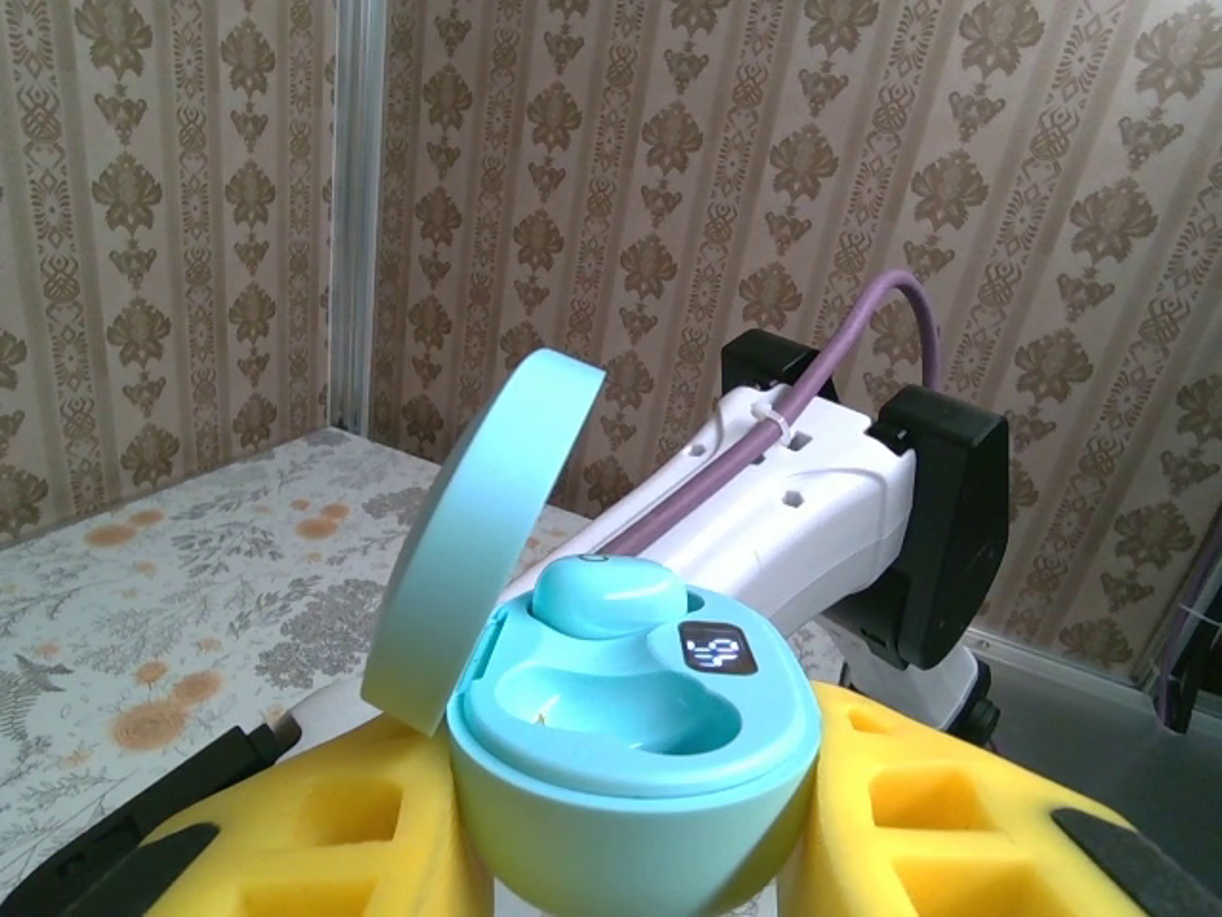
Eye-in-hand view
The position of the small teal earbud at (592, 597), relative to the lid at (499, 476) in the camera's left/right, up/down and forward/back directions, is 0 in right, 1 in down and 1 in forward.
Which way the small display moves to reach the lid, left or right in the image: left.
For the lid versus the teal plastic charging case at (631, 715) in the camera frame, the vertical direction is up.
